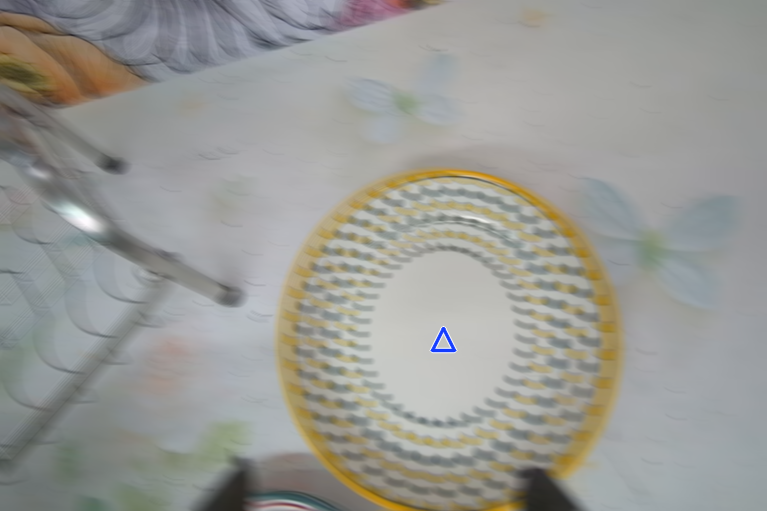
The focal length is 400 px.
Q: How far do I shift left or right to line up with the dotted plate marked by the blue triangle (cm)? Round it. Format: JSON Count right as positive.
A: {"right_cm": 4}
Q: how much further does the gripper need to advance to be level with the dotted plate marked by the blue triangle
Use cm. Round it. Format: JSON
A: {"value_cm": 17}
